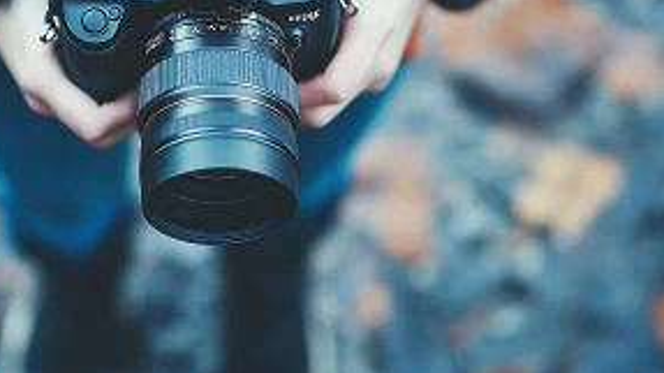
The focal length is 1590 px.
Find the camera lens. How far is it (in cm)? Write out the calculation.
Location: (218, 128)
Opposite edges: (218, 15), (218, 244)
Size in the image = 244 - 15 = 229 px
Actual size: about 10.6 cm
Depth = focal length * actual size / size in the image = 1590 * 10.6 / 229 = 73.6 cm
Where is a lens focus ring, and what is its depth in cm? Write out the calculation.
Location: (220, 75)
Opposite edges: (146, 72), (294, 79)
Size in the image = sqrt((294 - 146)^2 + (79 - 72)^2) = 148 px
Actual size: about 6.8 cm
Depth = focal length * actual size / size in the image = 1590 * 6.8 / 148 = 73.1 cm
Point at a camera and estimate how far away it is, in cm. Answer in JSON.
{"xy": [202, 66], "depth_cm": 73.3}
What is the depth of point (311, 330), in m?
1.099
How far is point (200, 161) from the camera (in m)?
0.719
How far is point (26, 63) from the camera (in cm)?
78.5
